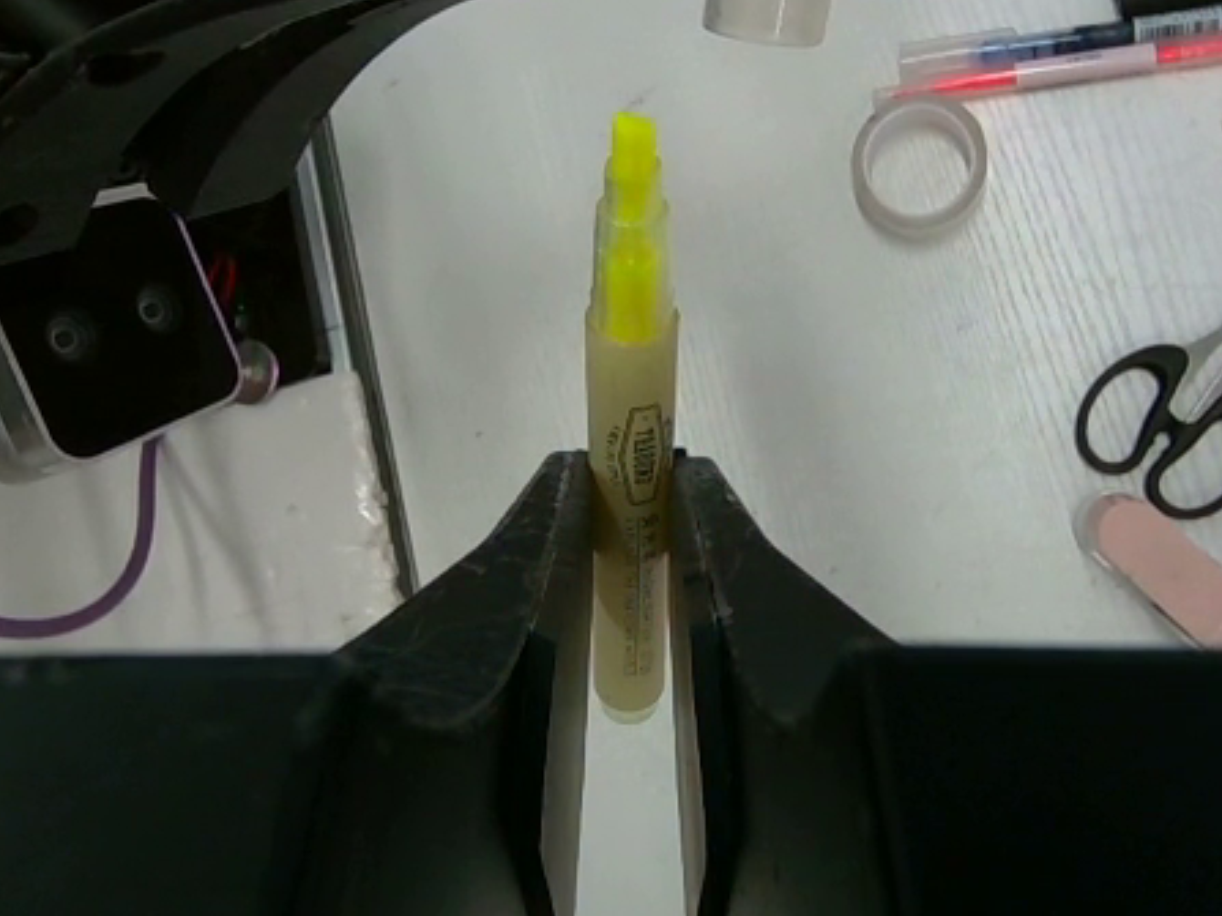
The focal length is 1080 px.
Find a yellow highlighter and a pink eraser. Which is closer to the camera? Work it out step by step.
Yellow highlighter: pixel (630, 318), depth ≈ 11.8 cm
Pink eraser: pixel (1152, 556), depth ≈ 34.0 cm
Compare the depths: 11.8 < 34.0
Answer: yellow highlighter
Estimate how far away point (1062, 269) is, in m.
0.392
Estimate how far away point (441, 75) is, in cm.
48.2
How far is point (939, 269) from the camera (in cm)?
40.6
